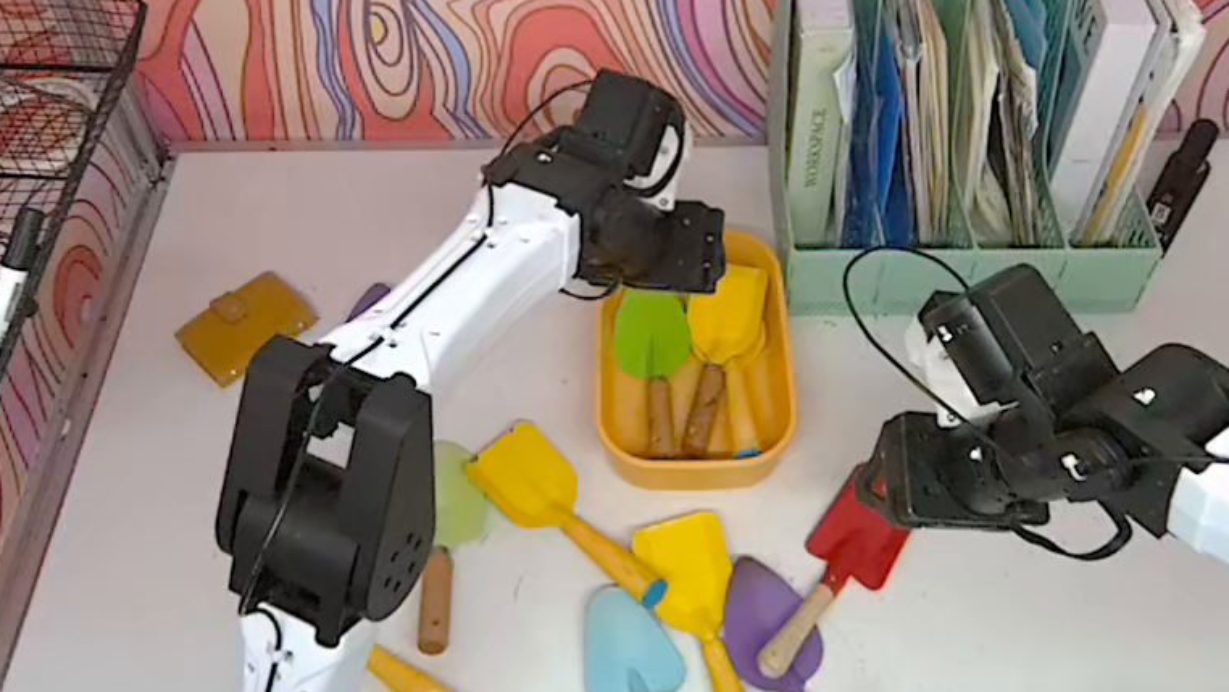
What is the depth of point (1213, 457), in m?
0.53
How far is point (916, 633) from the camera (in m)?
0.92
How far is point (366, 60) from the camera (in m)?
1.19
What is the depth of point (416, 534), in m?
0.59
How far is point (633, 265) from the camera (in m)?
0.85
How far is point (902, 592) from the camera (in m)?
0.93
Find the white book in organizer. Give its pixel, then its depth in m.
(1134, 81), 0.985 m
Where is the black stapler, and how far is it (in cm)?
(1186, 171), 117.1 cm
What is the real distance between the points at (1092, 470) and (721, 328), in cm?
52.8
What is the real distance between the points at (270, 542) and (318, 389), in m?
0.08
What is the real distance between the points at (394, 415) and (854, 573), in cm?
49.8
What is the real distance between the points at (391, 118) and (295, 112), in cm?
9.9
